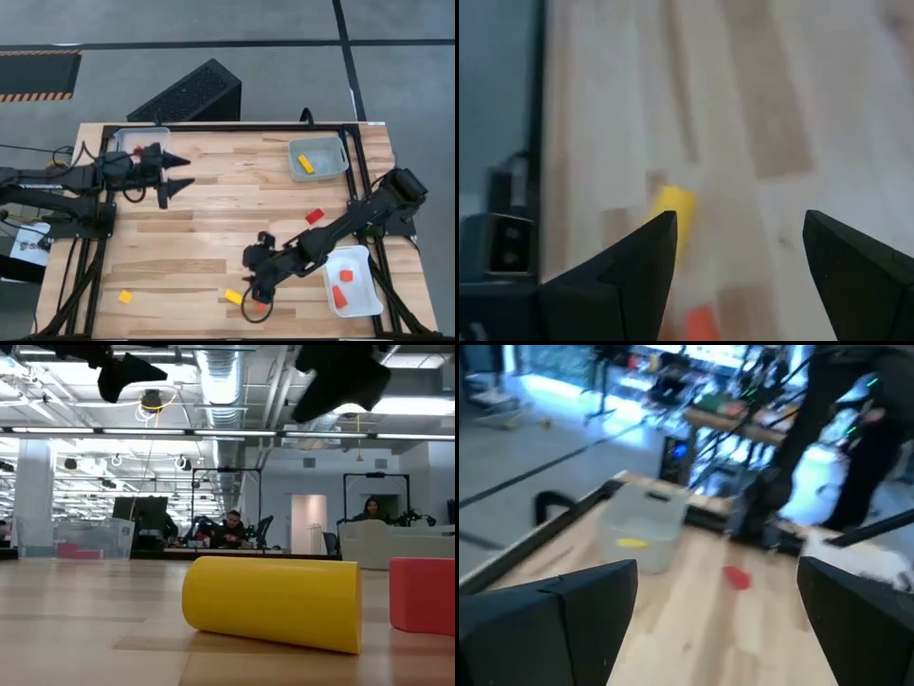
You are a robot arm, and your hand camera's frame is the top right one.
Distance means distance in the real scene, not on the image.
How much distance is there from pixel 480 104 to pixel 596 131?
0.13 m

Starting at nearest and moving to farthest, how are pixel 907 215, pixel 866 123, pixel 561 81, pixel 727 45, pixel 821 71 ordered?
pixel 907 215 → pixel 866 123 → pixel 821 71 → pixel 727 45 → pixel 561 81

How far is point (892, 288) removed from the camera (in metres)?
0.06

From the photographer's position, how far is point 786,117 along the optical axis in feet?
0.78

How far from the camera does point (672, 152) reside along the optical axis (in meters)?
0.25

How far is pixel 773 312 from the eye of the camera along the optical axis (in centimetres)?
20.0

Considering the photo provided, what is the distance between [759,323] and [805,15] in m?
0.25

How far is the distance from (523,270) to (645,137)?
13.7 cm

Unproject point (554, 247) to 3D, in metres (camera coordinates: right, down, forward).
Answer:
(-0.104, 0.061, 0.254)

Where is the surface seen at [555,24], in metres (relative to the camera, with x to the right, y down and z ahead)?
(-0.134, -0.149, 0.329)

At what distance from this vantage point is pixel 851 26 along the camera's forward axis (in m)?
0.25

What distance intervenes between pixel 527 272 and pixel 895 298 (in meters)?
0.25

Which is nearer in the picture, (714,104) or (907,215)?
(907,215)

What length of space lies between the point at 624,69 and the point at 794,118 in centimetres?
16.0

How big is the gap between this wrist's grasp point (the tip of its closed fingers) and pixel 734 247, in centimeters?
11.8

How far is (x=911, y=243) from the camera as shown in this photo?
0.19 metres

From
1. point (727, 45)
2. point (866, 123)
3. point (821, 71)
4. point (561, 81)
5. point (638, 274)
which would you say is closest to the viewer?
point (638, 274)

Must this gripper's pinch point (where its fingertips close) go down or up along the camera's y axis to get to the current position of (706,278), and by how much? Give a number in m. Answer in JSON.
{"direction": "down", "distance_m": 0.058}

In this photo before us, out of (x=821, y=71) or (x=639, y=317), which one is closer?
(x=639, y=317)

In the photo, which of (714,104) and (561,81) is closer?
(714,104)

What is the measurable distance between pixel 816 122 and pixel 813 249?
16.1cm

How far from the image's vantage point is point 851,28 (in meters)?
0.25

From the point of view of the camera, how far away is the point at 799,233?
0.21 metres

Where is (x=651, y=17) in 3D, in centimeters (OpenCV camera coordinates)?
(-3.3, -14.7, 30.1)

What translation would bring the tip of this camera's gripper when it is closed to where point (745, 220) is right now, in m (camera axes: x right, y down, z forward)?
(0.023, 0.017, 0.115)

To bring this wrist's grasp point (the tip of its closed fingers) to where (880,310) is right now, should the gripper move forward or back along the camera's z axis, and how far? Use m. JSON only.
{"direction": "back", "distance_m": 0.046}

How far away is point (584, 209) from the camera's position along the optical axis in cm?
25.7
